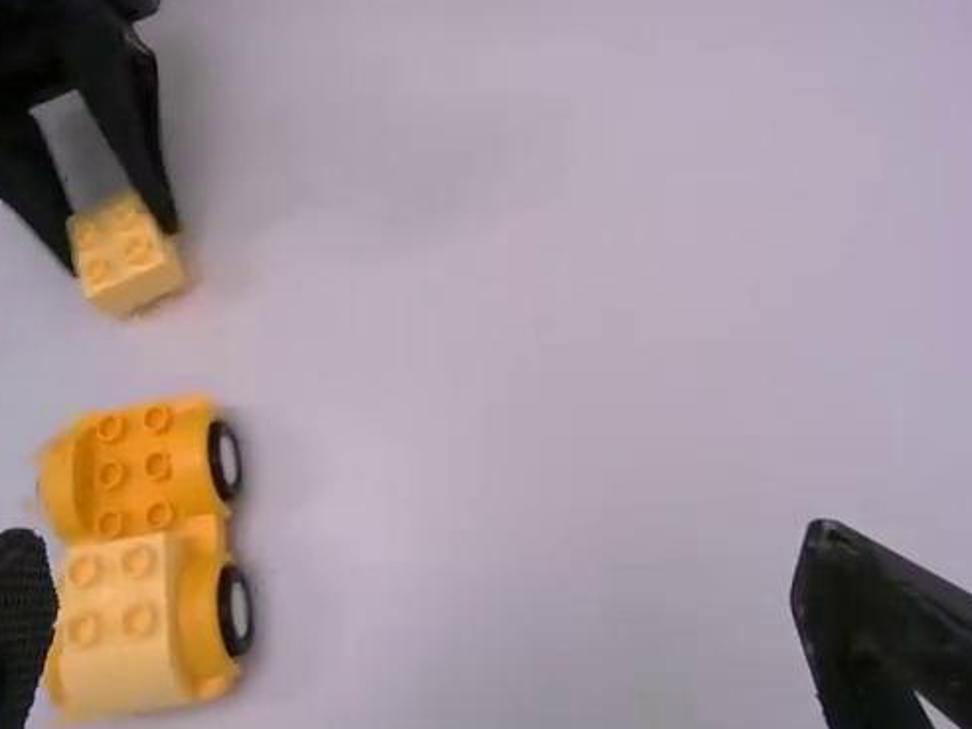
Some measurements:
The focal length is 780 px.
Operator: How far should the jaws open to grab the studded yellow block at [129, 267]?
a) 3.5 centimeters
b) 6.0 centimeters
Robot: a
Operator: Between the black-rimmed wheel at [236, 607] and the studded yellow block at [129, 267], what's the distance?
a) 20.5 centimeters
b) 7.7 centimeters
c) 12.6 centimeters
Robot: c
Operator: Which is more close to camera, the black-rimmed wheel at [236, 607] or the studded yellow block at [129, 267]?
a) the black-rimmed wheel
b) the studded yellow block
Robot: a
